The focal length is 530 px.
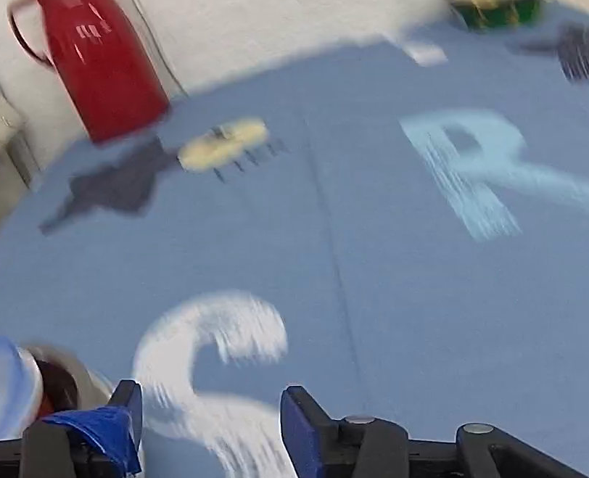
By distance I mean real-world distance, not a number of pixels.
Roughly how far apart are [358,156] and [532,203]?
176 millimetres

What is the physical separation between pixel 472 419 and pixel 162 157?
513mm

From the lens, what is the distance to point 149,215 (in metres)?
0.517

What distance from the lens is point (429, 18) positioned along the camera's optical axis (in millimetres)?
818

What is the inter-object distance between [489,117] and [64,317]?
417 millimetres

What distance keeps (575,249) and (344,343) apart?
15.7cm

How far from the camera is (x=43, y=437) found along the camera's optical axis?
83 millimetres

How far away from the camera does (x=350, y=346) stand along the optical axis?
0.300 metres

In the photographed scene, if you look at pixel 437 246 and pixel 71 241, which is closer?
pixel 437 246

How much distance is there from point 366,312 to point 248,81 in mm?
578

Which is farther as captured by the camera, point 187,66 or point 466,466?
point 187,66

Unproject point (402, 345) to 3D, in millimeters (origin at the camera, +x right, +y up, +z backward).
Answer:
(60, -58, -290)

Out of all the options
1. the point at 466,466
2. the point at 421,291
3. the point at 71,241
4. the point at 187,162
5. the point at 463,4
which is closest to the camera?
the point at 466,466

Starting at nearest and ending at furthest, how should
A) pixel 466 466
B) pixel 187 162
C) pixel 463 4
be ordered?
pixel 466 466, pixel 187 162, pixel 463 4

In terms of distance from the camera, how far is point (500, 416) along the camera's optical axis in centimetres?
23.3

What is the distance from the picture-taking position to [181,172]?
1.921 feet

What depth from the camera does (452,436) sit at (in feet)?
0.762

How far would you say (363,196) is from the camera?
1.404 feet

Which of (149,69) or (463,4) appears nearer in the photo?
(463,4)

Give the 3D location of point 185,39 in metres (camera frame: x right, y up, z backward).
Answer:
(-0.168, 0.324, -0.821)

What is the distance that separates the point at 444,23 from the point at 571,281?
62.0 centimetres

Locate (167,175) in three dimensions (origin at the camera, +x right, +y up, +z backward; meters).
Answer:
(-0.140, 0.071, -0.587)

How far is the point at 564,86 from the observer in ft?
1.596
